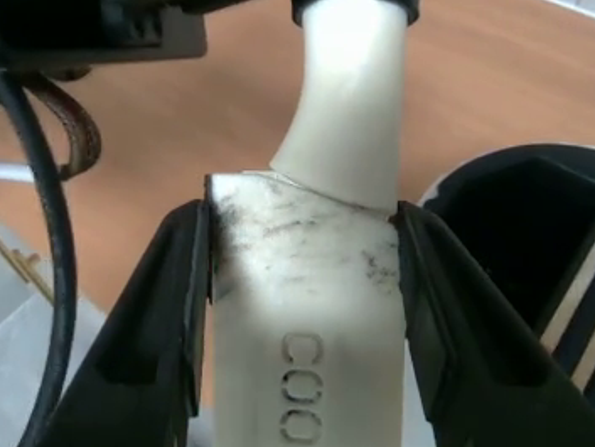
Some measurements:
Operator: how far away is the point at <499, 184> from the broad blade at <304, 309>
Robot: 7.0 inches
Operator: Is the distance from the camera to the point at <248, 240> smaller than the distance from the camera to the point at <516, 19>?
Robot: yes
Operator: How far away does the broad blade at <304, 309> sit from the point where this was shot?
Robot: 4.8 inches
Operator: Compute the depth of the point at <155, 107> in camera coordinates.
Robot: 24.2 inches
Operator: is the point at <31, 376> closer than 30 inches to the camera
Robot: no
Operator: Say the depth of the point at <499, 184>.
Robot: 10.6 inches
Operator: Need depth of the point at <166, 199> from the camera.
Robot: 20.8 inches
